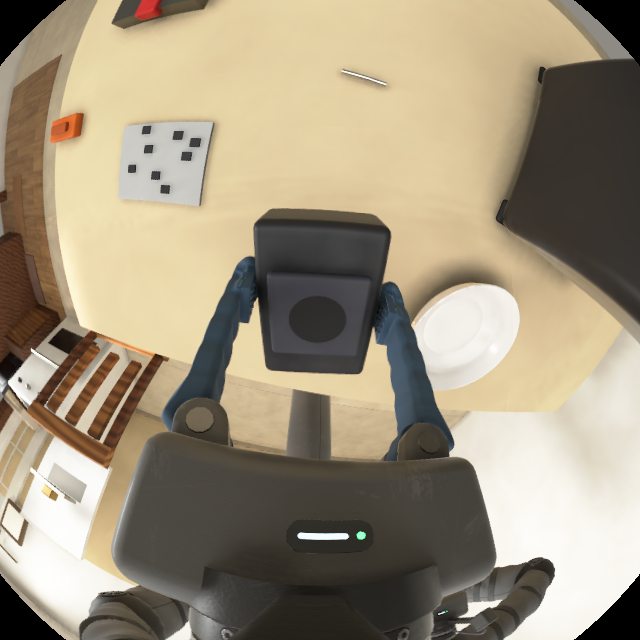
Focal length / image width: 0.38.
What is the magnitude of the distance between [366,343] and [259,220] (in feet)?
0.359

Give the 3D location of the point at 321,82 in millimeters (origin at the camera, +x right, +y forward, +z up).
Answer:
(2, 201, 290)

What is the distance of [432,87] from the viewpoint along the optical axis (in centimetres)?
19.2

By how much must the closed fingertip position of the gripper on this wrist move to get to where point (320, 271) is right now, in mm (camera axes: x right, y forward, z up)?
(1, -34, 6)

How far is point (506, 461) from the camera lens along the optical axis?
4.261 ft

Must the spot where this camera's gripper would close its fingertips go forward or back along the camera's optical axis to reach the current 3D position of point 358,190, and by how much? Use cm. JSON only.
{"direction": "forward", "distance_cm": 11.0}

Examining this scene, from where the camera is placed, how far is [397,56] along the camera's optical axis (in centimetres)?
17.0

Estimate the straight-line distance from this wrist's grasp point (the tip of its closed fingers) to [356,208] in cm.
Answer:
18.3

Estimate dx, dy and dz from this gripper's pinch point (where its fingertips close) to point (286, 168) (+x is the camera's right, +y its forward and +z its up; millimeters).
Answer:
(-41, 95, 170)

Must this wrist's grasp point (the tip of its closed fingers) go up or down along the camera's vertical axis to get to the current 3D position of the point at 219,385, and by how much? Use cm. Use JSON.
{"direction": "down", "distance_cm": 4.9}

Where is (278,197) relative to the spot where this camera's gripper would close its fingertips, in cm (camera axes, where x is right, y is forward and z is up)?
(-5.3, 11.7, 13.8)

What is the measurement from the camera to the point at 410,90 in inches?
7.86

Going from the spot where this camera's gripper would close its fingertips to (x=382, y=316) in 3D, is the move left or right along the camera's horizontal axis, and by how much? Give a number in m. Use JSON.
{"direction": "right", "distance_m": 0.041}

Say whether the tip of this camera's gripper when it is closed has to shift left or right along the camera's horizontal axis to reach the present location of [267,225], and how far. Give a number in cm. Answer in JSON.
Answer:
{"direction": "left", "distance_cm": 2.8}

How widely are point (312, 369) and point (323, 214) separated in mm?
114

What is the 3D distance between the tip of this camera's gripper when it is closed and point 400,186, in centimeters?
21.4

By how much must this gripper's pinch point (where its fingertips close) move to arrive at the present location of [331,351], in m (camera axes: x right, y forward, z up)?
(0.009, -0.007, -0.044)

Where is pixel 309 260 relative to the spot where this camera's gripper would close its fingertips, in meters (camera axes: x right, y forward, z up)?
(-0.005, -0.038, 0.012)

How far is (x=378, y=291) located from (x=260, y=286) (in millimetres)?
73

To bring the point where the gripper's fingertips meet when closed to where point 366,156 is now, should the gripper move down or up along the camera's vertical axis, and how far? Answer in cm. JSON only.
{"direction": "up", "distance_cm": 18.4}
